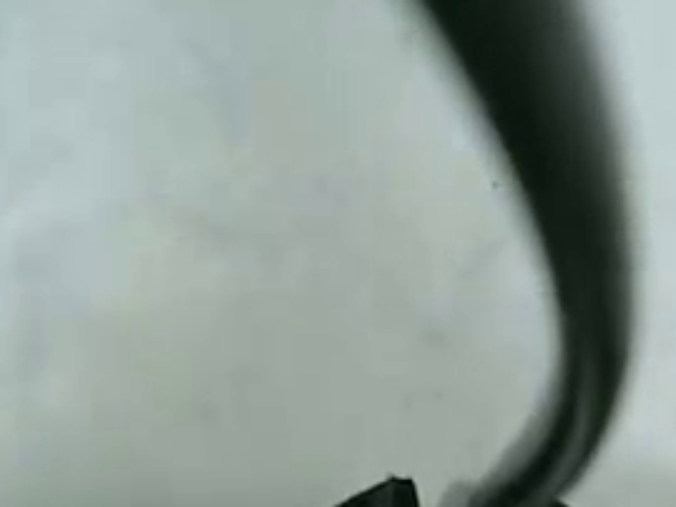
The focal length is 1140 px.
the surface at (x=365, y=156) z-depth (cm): 18
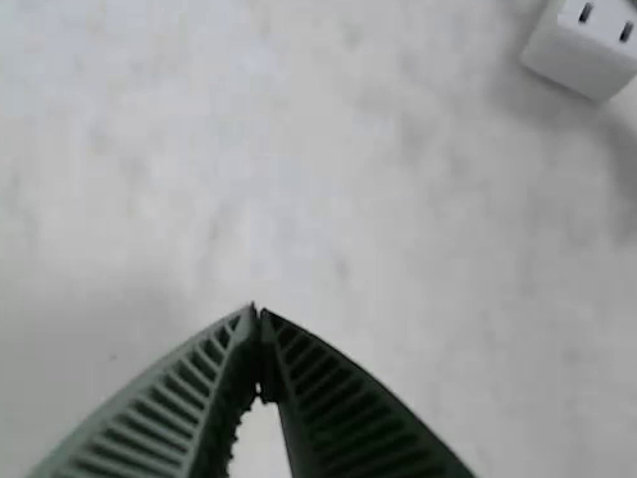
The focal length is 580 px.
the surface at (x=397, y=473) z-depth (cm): 8
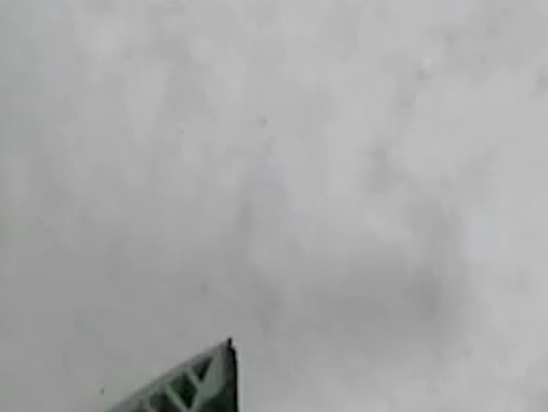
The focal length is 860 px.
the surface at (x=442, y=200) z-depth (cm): 14
